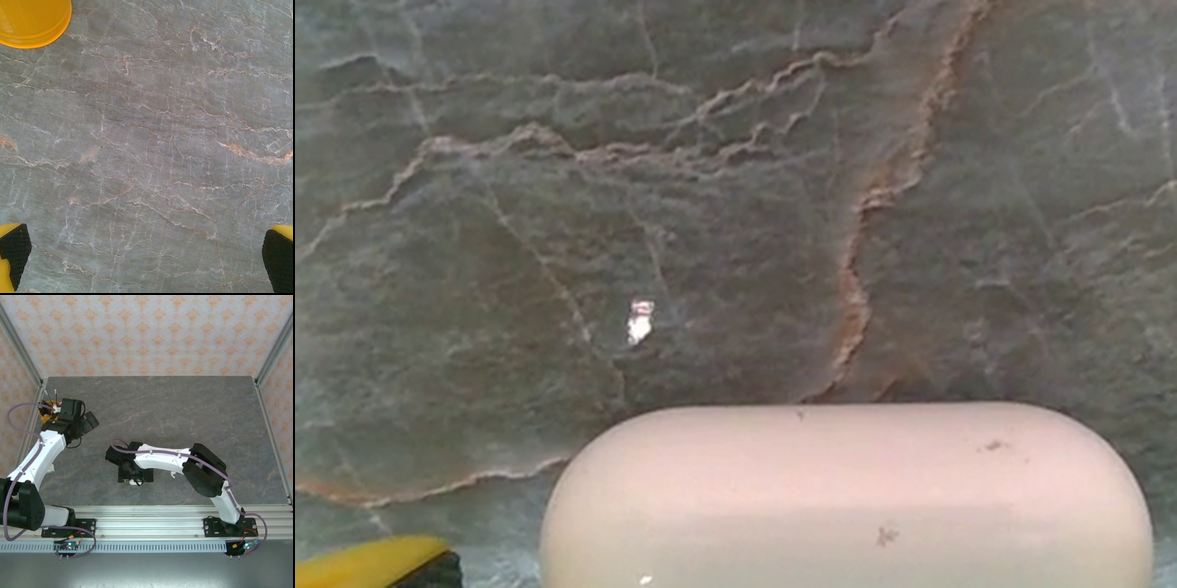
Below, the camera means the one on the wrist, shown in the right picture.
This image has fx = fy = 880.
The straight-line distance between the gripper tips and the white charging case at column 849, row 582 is 1.5 centimetres.
